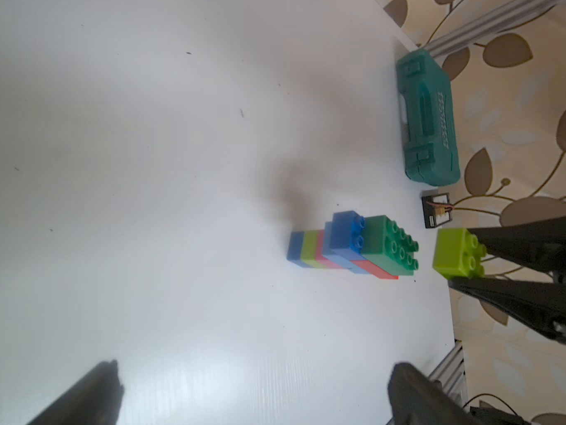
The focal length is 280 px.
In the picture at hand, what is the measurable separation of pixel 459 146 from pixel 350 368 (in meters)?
0.64

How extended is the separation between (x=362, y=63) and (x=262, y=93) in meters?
0.28

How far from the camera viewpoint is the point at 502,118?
0.71 m

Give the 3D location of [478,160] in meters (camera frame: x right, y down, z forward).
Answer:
(0.478, -0.118, 0.743)

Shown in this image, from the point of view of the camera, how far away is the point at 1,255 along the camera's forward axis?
140 millimetres

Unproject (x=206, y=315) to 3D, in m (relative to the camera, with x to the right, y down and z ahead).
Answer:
(-0.066, 0.082, 0.230)

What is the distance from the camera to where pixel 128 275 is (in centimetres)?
18.8

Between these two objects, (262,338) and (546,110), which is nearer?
(262,338)

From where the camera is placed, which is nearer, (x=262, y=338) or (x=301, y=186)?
(x=262, y=338)

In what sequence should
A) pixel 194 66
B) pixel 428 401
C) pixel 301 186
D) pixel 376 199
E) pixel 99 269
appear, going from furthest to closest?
pixel 376 199 → pixel 301 186 → pixel 194 66 → pixel 99 269 → pixel 428 401

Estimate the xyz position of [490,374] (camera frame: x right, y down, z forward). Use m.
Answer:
(0.499, 0.369, 0.721)

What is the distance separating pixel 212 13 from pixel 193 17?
26 millimetres

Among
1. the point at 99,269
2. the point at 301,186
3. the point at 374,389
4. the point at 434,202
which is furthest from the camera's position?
the point at 434,202

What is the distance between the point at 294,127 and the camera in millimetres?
344

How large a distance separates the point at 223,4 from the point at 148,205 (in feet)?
0.70

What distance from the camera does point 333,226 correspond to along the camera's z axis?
261 millimetres

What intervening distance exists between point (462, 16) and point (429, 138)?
352mm

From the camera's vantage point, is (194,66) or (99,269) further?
(194,66)

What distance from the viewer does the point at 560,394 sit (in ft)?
2.12

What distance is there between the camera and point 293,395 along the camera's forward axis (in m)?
0.30

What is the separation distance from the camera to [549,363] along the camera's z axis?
0.66 meters

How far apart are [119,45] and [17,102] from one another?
0.268 ft

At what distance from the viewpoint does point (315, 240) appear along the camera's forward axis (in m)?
0.29
